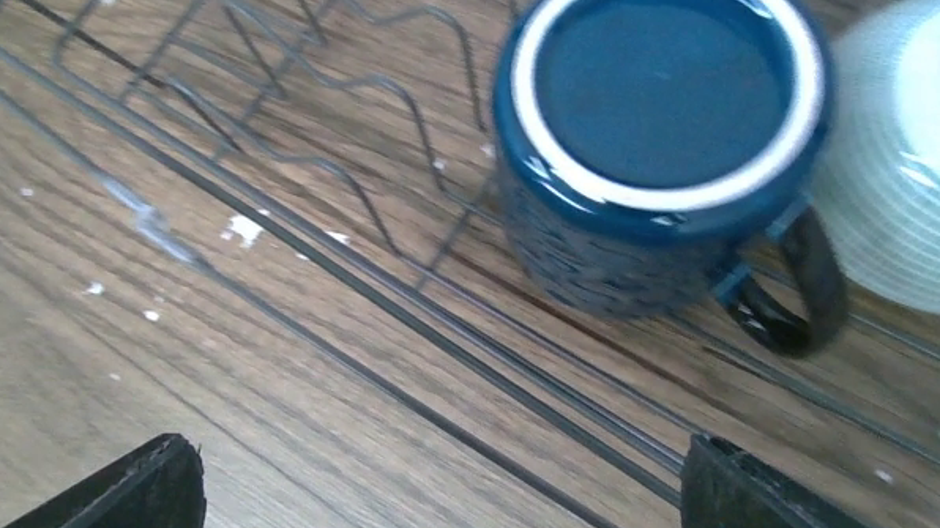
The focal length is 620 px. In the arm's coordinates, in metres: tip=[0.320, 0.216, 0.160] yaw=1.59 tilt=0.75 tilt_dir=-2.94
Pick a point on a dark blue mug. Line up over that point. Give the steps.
Dark blue mug: at (661, 101)
Going straight down, the gripper lands at: (505, 456)
Error right in the image ≈ 0.048 m
Error up in the image ≈ 0.083 m
Image right, in the arm's axes = (cos(yaw), sin(yaw)) = (cos(1.59), sin(1.59)) = (-0.019, 1.000)
Image up, in the arm's axes = (-sin(yaw), cos(yaw)) = (-1.000, -0.019)
Move = error right * image right + error up * image up = 0.048 * (-0.019, 1.000) + 0.083 * (-1.000, -0.019) = (-0.084, 0.046) m
Target = tip + move = (0.320, 0.216) + (-0.084, 0.046) = (0.236, 0.262) m
Distance to move = sqrt((-0.084)^2 + 0.046^2) = 0.096 m
Lined up before the move (within 0.02 m)? 0.096 >= 0.02, so no
